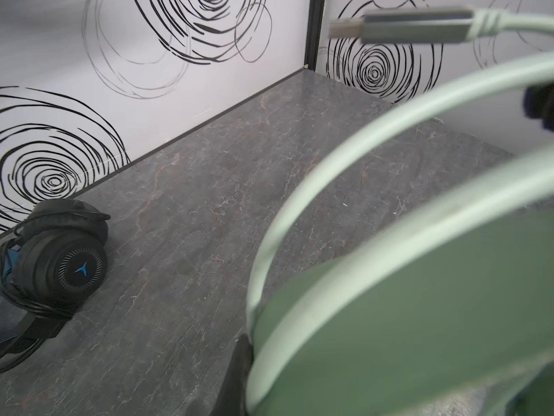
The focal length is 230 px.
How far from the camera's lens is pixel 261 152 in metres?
0.513

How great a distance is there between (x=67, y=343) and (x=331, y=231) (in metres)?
0.412

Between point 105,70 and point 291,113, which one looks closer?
point 105,70

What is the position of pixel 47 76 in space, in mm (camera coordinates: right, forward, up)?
(-389, 360, 207)

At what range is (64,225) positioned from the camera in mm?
292

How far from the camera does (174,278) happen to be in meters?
0.343

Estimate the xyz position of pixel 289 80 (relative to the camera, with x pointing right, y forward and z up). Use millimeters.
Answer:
(34, 694, 349)

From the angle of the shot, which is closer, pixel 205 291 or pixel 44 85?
pixel 205 291

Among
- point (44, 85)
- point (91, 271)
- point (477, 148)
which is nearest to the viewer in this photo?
point (91, 271)

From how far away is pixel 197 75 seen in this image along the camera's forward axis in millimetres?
542

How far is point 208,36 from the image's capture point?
20.37 inches

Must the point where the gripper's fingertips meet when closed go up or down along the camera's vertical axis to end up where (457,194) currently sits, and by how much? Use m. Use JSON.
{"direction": "up", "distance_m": 0.055}

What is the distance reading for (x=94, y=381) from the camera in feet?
0.865

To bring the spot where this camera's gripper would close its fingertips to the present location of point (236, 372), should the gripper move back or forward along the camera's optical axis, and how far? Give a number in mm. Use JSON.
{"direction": "back", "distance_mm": 23}

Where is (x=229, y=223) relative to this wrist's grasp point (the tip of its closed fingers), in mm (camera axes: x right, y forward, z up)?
(-76, 310, 26)

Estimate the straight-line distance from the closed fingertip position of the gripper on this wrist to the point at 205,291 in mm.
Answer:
267

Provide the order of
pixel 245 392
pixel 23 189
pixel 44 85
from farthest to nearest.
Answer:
pixel 23 189 > pixel 44 85 > pixel 245 392

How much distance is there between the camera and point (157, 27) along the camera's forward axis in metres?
0.438

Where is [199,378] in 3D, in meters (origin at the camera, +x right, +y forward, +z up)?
(-0.095, 0.272, -0.194)

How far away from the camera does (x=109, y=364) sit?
0.903 feet

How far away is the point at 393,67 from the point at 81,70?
27.81 inches

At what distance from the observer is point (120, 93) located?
1.468ft

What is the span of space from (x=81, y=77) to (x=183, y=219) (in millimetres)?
304

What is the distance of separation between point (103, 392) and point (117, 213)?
267 millimetres

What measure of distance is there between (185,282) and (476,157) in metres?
0.600

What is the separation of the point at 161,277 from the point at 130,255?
0.073 m

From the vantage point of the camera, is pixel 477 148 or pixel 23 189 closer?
pixel 23 189
